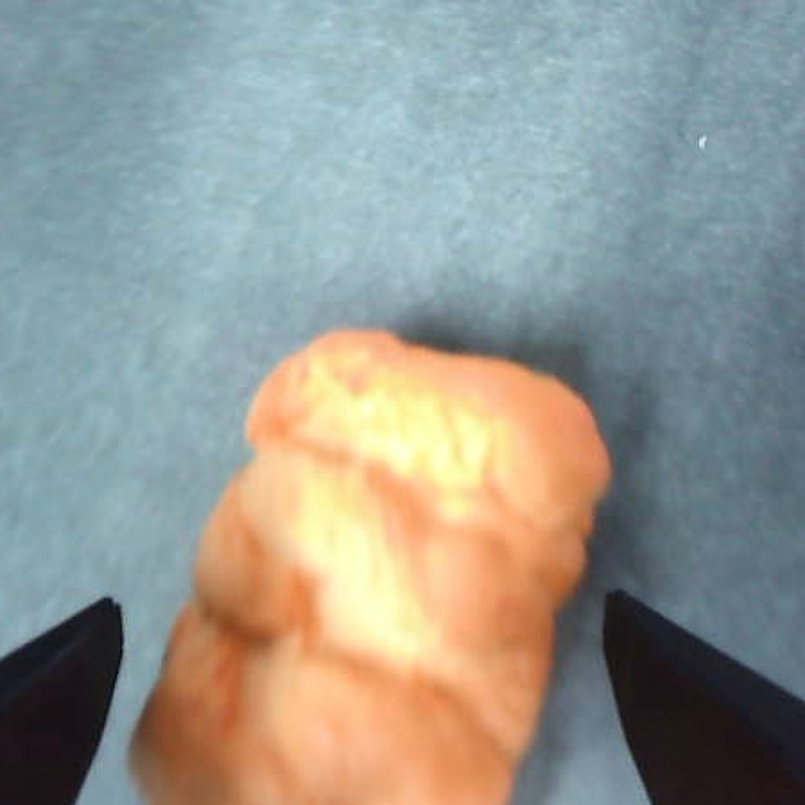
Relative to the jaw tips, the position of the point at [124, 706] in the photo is lower.
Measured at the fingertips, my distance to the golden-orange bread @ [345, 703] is 18 mm.
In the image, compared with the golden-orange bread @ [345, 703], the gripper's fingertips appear higher.
